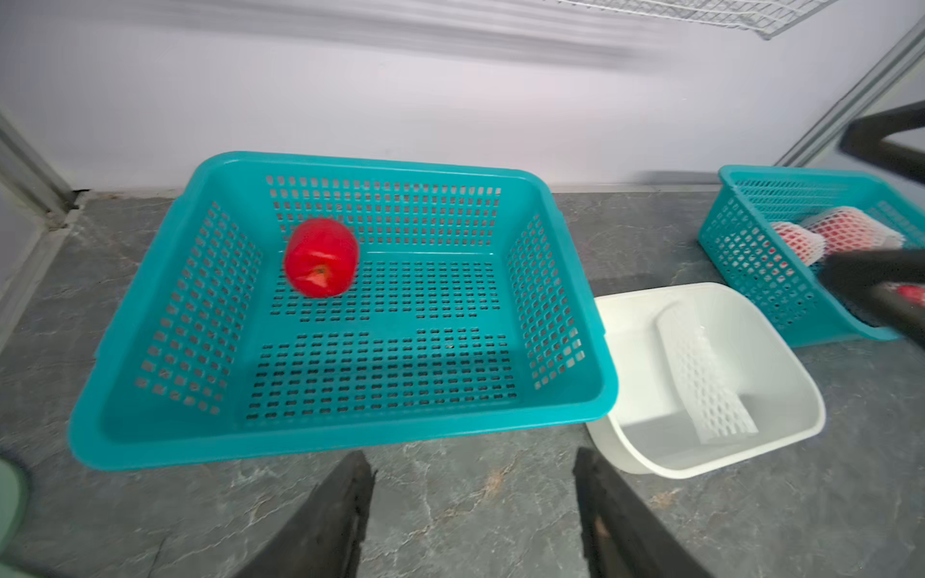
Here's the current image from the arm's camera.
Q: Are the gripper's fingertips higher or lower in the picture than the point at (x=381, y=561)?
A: higher
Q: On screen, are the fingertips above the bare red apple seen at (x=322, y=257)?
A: nope
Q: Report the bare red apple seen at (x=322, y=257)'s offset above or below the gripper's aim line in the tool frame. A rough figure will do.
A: 3 cm down
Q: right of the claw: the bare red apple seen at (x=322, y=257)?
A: nope
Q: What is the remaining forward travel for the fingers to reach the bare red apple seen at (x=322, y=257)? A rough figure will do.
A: 23 cm
